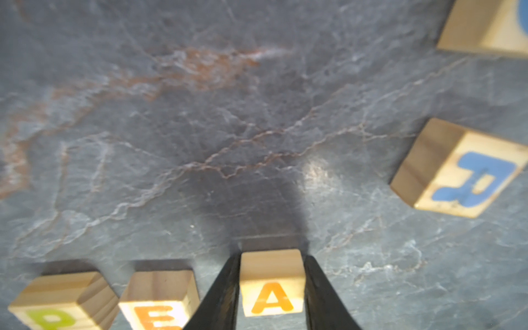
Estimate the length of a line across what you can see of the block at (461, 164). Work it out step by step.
Real size ≈ 3.1 cm
Edge pixels: (446, 213), (472, 129)
Apparent size = √((472 - 446)² + (213 - 129)²) = 88 px
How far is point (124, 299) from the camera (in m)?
0.085
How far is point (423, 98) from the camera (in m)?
0.064
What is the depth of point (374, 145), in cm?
7.1
